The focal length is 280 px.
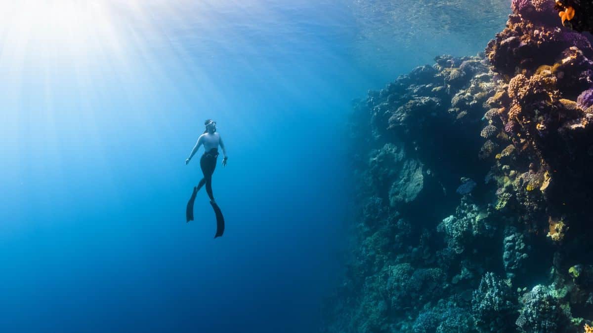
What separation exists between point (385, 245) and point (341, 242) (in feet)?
28.4

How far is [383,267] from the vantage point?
50.1ft

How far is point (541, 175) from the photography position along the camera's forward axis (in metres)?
7.11

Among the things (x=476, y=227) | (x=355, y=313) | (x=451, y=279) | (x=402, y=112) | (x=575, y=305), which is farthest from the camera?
(x=355, y=313)

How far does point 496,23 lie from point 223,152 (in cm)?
3868

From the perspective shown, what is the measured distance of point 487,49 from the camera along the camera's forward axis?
7.75 m

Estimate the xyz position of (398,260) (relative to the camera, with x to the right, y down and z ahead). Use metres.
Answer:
(5.21, 4.82, 14.10)

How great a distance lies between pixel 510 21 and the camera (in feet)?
23.8

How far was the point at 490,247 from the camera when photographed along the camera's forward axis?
30.6 ft

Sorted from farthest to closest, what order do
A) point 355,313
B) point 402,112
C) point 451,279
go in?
point 355,313, point 402,112, point 451,279

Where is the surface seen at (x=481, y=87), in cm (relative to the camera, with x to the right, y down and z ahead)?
(737, -316, 1102)

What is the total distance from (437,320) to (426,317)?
1.63 ft

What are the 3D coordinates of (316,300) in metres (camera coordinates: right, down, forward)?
(1.61, 11.07, 22.81)

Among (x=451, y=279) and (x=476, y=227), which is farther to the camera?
(x=451, y=279)

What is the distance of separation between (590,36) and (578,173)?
14.0 ft

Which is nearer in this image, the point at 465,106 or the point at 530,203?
the point at 530,203

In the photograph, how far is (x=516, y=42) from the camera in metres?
6.76

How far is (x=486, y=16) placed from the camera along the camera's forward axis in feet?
97.0

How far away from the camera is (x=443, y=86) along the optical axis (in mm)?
13766

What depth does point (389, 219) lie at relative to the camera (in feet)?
51.4

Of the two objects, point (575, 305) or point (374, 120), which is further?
point (374, 120)

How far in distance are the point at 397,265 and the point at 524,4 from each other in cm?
1130

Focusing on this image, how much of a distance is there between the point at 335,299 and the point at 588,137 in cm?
1785
